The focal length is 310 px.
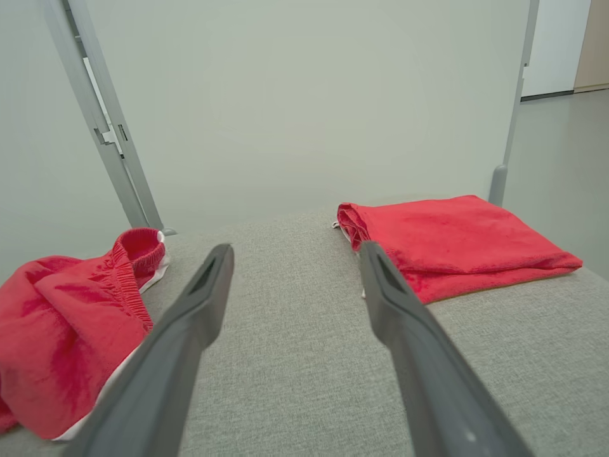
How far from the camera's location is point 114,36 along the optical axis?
1.898ft

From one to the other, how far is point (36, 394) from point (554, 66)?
395.1 centimetres

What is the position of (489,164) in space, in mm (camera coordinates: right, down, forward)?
(515, -180, 902)

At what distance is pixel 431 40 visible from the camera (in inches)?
28.27

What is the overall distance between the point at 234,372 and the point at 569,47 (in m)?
3.951

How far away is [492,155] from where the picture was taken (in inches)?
35.15

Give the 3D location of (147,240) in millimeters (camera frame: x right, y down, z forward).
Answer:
(-178, 14, 345)

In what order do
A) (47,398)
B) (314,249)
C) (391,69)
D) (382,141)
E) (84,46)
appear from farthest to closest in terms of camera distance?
(382,141), (391,69), (84,46), (314,249), (47,398)

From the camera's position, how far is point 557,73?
2.909m

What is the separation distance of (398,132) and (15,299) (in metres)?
0.792

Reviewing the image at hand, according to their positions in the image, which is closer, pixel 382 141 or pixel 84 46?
pixel 84 46

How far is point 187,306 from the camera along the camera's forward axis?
0.080m

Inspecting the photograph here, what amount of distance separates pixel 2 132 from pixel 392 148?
0.889m

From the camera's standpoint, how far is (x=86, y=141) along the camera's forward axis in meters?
0.650

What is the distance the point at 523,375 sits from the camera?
0.222 m

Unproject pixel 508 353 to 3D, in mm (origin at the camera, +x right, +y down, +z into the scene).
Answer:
(150, 92, 237)

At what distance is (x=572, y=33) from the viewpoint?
9.154 ft

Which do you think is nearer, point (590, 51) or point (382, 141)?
point (382, 141)

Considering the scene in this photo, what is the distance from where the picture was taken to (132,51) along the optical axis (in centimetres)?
59.7

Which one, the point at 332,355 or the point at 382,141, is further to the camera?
the point at 382,141

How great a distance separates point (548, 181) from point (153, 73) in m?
1.792

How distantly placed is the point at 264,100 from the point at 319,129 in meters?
0.146

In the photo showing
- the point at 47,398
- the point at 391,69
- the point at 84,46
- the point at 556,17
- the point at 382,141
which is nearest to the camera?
the point at 47,398
